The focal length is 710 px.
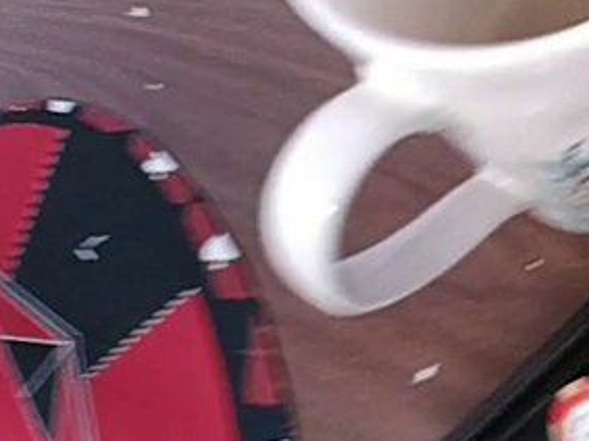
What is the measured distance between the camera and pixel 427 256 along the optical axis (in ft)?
0.574

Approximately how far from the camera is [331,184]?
5.24 inches

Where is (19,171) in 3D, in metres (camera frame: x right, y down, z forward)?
(-0.158, -0.031, 0.388)

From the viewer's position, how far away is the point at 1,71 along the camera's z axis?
0.433m

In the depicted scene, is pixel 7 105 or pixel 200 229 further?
pixel 7 105

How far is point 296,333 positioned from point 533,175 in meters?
0.133

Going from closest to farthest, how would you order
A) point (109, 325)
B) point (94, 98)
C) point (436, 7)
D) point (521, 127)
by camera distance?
point (521, 127) → point (436, 7) → point (109, 325) → point (94, 98)

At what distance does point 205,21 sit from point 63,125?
0.329ft

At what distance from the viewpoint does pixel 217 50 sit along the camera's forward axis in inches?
13.10

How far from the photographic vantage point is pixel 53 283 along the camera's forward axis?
34.7 cm

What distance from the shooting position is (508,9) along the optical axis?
18.9 centimetres

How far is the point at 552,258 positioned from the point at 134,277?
185mm

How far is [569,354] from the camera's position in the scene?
0.190m

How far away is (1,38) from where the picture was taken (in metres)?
0.447

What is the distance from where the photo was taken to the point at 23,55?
42.4 centimetres

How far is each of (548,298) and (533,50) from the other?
14.0 centimetres

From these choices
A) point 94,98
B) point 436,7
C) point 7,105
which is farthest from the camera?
point 7,105

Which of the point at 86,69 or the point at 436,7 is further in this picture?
the point at 86,69

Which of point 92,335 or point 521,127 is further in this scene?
point 92,335

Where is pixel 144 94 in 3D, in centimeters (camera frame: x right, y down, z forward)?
(-7.6, -6.4, 35.1)

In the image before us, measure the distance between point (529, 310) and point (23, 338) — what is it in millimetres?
255

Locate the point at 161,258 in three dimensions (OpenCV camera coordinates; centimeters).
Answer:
(-6.0, 1.7, 31.3)

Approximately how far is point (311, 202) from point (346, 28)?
1.33 inches
